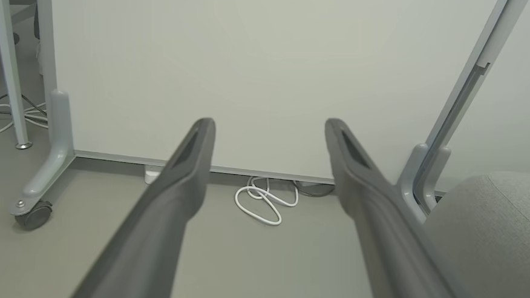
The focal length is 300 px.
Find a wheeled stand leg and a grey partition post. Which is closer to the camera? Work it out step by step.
Wheeled stand leg: pixel (31, 211), depth ≈ 59.4 cm
Grey partition post: pixel (422, 171), depth ≈ 90.4 cm
Depths: 59.4 < 90.4
Closer to the camera: wheeled stand leg
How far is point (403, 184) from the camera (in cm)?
89.7
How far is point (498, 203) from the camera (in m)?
0.517
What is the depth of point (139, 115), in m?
0.718
